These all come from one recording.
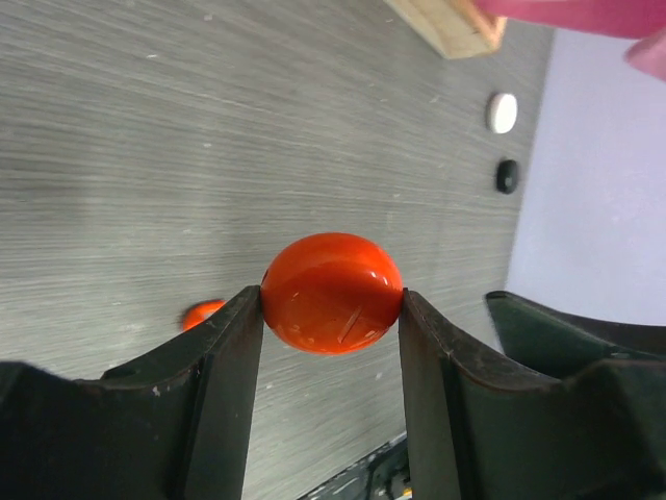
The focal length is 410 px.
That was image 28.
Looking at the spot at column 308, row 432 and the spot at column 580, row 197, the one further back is the spot at column 580, row 197.
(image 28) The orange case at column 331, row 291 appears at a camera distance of 129 mm.
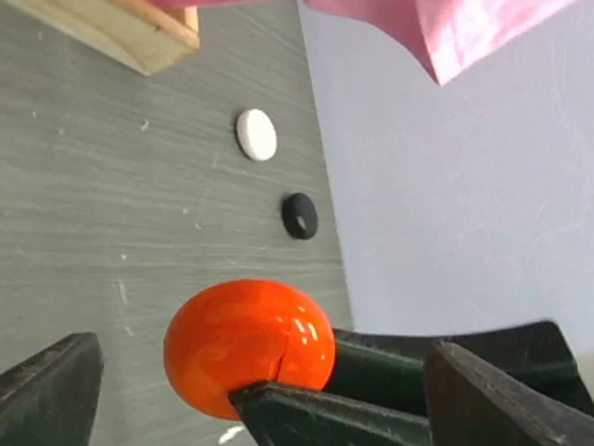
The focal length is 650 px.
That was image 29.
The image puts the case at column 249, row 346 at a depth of 170 mm.
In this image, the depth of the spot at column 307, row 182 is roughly 733 mm.
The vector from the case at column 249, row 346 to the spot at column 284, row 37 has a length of 650 mm.
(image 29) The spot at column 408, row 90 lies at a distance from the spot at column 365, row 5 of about 443 mm.
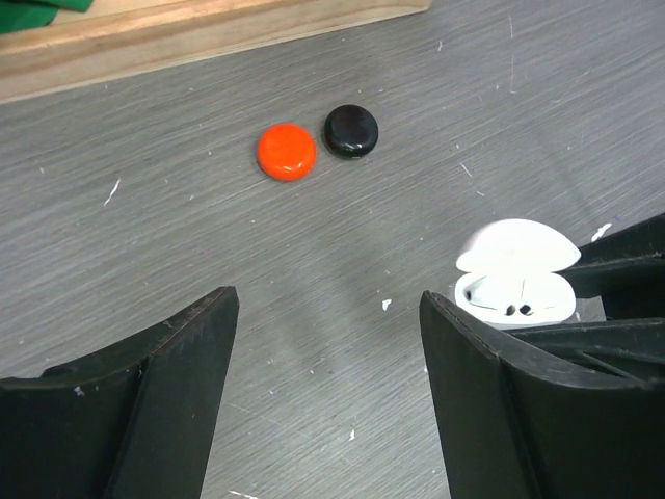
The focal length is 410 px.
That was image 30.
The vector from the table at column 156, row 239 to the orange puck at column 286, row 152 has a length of 126 mm.
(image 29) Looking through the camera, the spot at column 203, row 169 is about 551 mm away.
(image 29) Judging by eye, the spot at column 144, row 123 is 495 mm from the camera.
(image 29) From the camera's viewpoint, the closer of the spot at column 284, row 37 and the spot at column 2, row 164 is the spot at column 2, row 164.
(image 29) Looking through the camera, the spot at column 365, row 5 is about 364 mm away.
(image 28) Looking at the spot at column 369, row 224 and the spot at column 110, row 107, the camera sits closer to the spot at column 110, row 107.
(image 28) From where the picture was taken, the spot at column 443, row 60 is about 417 mm away.
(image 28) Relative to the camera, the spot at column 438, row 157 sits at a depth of 445 mm.
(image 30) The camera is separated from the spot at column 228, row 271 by 326 mm.
